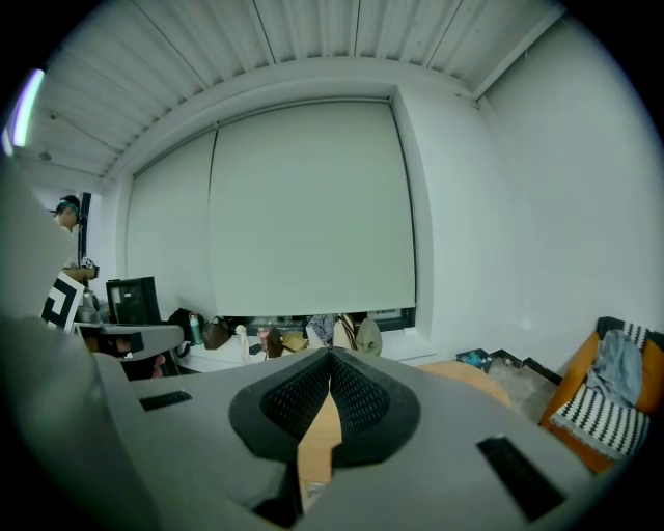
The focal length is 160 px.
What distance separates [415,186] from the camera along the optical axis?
1.080m

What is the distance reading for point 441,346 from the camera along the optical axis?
3.202 ft

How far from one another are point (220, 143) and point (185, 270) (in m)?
1.313

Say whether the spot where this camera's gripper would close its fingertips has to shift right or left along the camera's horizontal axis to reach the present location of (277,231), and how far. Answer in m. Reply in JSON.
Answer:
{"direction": "left", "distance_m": 0.410}

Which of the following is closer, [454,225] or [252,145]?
[454,225]

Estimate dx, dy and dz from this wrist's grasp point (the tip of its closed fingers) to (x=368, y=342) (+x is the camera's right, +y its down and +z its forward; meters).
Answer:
(0.243, 0.422, 0.810)

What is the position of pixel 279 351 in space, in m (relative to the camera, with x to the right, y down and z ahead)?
(-0.374, 0.610, 1.033)

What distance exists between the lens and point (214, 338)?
107.6 cm

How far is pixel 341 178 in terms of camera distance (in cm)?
114.7

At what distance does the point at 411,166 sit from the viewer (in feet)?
3.541

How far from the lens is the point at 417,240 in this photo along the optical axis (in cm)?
115.1

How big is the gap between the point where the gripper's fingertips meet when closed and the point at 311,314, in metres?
1.149

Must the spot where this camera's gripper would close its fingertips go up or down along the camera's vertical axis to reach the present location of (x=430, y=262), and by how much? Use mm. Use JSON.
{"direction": "up", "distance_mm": 83}

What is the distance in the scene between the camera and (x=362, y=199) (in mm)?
1155

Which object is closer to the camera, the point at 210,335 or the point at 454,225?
the point at 454,225

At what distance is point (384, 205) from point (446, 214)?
0.471m

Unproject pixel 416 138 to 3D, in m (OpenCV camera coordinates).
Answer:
(0.663, -1.002, 0.927)

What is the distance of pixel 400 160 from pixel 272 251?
1330 millimetres

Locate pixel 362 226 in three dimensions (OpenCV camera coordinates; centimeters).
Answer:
(24.0, -31.0, 116.4)

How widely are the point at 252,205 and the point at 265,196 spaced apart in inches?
5.06

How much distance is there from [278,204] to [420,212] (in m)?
1.102

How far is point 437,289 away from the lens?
0.968 metres

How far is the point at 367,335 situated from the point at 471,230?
1100 mm

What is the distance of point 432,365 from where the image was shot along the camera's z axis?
68.7 cm

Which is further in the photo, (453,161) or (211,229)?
(211,229)
